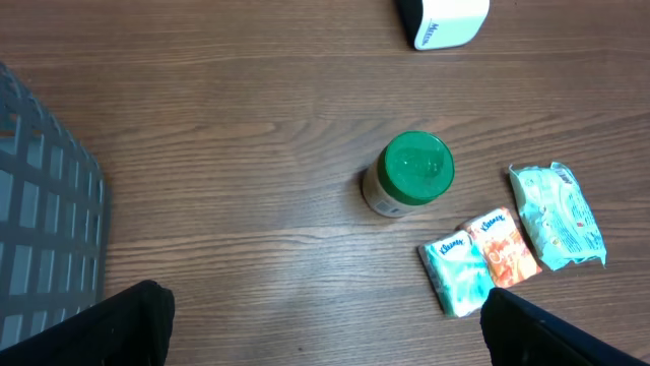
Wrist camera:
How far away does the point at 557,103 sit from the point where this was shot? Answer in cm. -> 43.8 cm
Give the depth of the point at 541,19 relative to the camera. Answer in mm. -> 478 mm
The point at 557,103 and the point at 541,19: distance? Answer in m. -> 0.138 m
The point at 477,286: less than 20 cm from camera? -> nope
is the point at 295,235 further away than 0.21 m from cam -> yep
